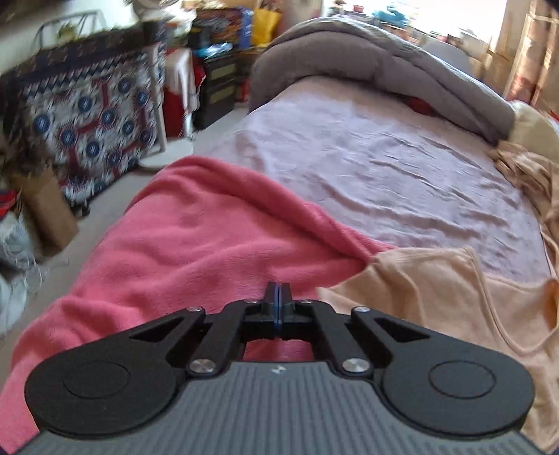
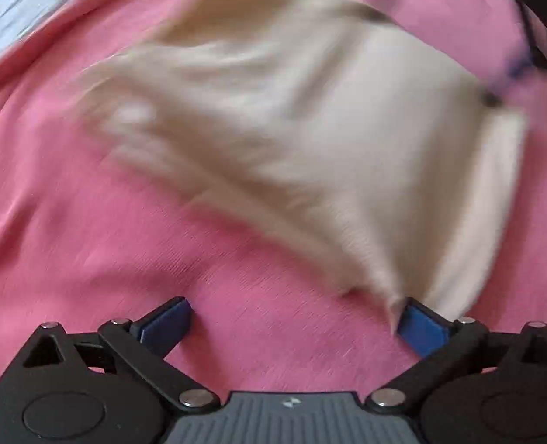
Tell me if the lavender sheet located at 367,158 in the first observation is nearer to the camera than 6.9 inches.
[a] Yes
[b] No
b
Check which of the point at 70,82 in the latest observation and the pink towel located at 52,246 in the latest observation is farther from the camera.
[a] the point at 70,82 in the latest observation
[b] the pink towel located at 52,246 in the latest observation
a
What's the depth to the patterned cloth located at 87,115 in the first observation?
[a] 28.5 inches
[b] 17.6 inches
a
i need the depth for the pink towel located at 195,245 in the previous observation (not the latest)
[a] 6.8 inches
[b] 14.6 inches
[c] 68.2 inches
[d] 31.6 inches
a
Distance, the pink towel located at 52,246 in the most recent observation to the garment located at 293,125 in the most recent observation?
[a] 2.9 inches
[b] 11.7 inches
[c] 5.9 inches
c
